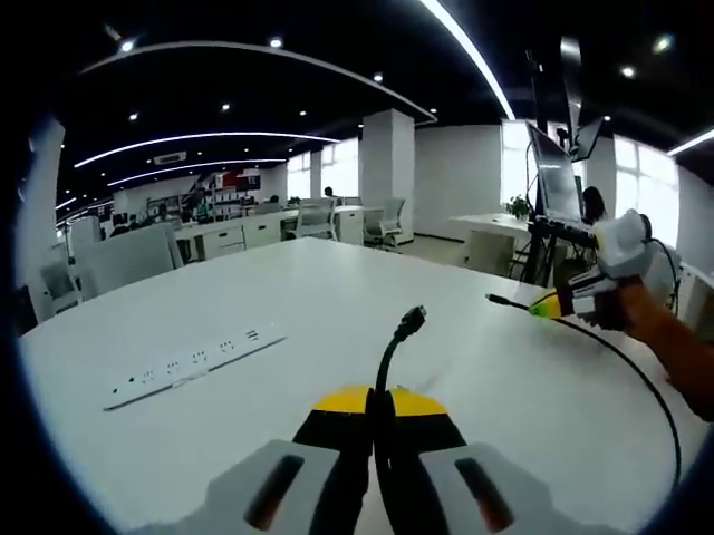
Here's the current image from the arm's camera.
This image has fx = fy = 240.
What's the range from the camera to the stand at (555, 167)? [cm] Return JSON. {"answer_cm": 43.7}
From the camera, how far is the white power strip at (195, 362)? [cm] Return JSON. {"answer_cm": 21.8}
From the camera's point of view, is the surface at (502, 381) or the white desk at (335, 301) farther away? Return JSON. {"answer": "white desk at (335, 301)"}
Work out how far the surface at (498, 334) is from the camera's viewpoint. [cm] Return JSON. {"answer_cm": 28.8}
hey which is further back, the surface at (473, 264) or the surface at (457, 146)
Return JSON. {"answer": "surface at (457, 146)"}
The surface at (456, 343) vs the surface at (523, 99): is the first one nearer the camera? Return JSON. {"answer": true}
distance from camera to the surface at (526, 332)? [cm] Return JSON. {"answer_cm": 28.4}
